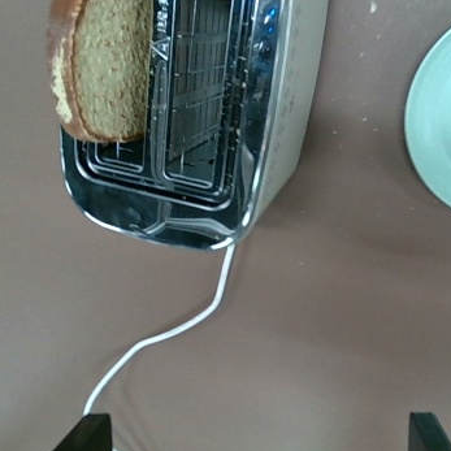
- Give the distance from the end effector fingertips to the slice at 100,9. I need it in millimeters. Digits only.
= 254
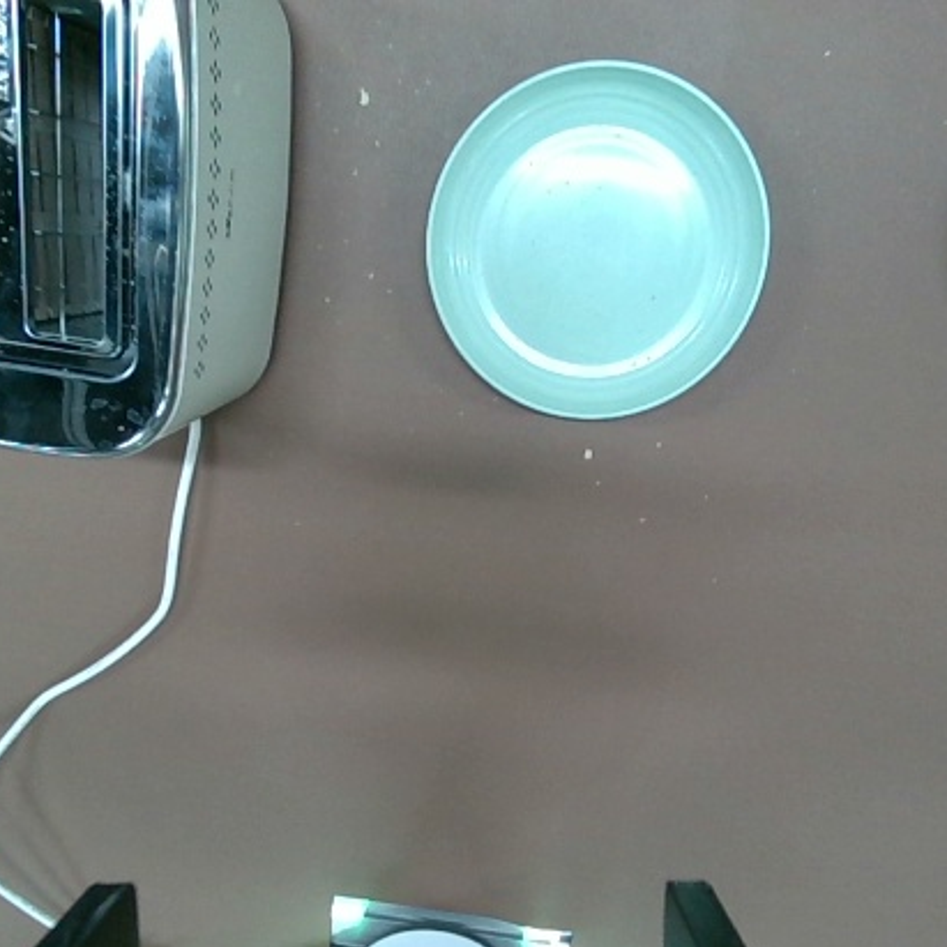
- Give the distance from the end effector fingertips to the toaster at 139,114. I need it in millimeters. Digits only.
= 343
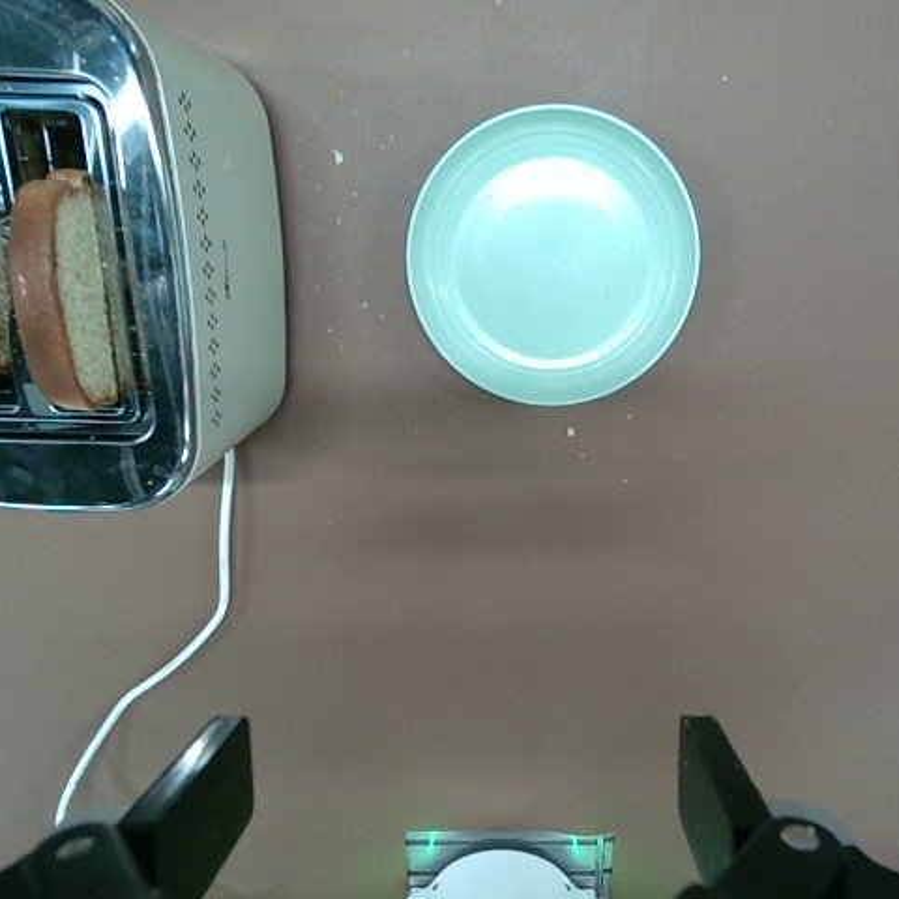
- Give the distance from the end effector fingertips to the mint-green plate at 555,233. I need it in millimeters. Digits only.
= 404
